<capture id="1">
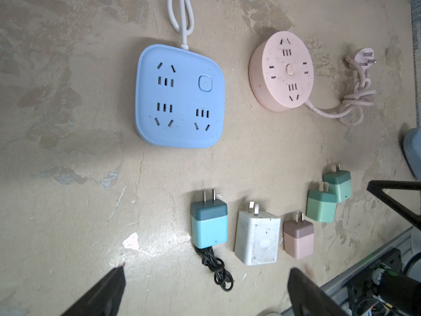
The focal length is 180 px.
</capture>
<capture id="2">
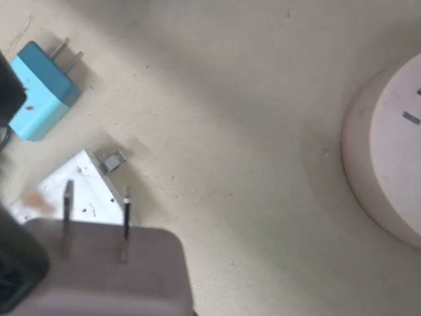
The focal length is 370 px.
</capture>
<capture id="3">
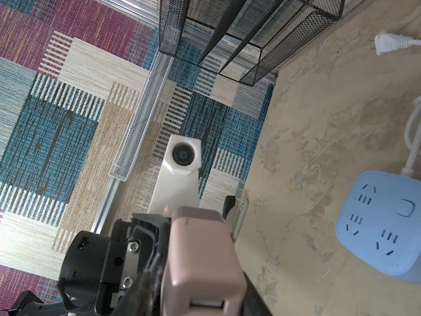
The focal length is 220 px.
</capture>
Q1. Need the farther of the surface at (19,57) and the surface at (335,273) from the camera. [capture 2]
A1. the surface at (335,273)

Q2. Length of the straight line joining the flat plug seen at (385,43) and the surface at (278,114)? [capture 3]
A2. around 0.309 m

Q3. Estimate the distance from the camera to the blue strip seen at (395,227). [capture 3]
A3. around 0.248 m

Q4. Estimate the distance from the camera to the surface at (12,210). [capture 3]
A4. around 0.599 m

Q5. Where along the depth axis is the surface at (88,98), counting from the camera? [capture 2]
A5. around 0.229 m

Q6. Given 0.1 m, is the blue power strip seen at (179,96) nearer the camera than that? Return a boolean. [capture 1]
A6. false

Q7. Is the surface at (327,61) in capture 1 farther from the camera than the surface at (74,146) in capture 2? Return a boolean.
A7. true

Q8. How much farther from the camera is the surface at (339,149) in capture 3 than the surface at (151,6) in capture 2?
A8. 0.158 m

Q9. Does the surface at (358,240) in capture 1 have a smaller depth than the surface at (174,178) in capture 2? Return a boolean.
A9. false

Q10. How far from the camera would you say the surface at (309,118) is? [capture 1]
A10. around 0.296 m

